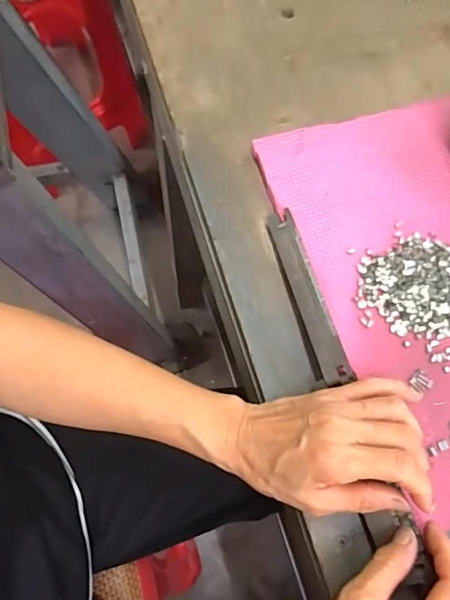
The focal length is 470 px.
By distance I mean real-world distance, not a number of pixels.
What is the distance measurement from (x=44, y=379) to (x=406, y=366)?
267 mm

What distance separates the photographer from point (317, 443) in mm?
280

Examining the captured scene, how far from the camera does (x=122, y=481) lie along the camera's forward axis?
1.481 ft

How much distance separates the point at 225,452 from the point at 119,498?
19.8 centimetres

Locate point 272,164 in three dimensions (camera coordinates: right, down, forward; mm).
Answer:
(40, -111, 407)

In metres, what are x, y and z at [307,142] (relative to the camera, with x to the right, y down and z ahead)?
(0.071, -0.132, 0.419)

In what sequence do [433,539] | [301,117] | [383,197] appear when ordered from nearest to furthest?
1. [433,539]
2. [383,197]
3. [301,117]

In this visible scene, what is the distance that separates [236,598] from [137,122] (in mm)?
1097

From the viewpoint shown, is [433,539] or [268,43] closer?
[433,539]

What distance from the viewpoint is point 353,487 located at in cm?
29.2

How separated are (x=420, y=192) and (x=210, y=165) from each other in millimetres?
180

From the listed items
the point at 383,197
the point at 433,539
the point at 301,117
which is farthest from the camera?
the point at 301,117

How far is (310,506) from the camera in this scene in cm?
29.2

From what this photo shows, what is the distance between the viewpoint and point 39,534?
13.53 inches

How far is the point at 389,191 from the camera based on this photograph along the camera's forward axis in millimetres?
410

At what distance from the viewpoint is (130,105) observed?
45.50 inches

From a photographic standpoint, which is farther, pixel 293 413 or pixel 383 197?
pixel 383 197

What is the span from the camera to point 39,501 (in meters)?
0.37

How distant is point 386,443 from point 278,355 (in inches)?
4.53

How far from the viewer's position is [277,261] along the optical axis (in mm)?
397

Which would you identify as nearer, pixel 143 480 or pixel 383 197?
pixel 383 197

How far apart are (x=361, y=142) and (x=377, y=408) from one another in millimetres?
240

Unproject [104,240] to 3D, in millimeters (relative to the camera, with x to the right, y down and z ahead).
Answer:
(-291, -138, 1166)
